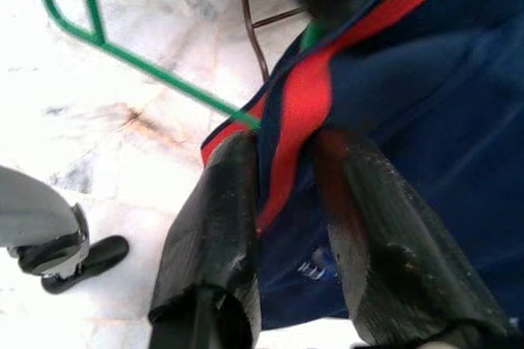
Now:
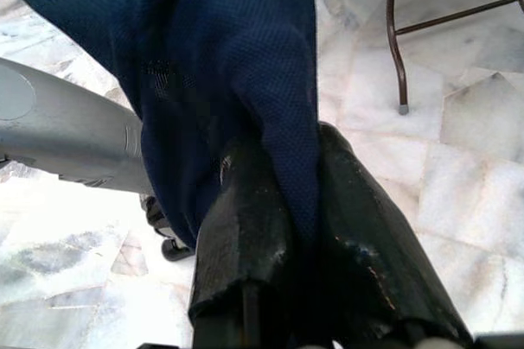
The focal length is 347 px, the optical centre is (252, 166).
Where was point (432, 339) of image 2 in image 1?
on the gripper
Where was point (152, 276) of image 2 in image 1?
[36, 317]
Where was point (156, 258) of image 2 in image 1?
[36, 297]
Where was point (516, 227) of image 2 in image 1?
hidden
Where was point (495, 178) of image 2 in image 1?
hidden
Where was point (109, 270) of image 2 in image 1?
out of view
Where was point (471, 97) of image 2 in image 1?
hidden
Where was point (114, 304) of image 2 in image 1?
out of view
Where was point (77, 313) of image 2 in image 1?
out of view
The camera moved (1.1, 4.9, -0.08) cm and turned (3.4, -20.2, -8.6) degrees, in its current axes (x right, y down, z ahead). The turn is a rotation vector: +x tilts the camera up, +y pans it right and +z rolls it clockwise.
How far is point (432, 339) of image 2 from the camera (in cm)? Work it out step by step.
Match in image 1: it moves with the camera, so can't triangulate
Estimated depth ≈ 6.4 cm
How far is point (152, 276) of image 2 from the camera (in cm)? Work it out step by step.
Match in image 1: (36, 317)
Lens distortion: small
Corrected for the turn = (36, 317) rotated by (-3.4, 20.2, 8.6) degrees = (159, 297)
Shift in y = 297 - 276 = 21 px
Pixels from centre = 297 - 166 = 131 px
Depth = (focal length × move down - pixels from centre × move ahead) / shift = (347 × 4.9 - 131 × (-0.08)) / 21 = (1700.3 - (-10.48)) / 21 = 1710.78 / 21 = 81.5 cm
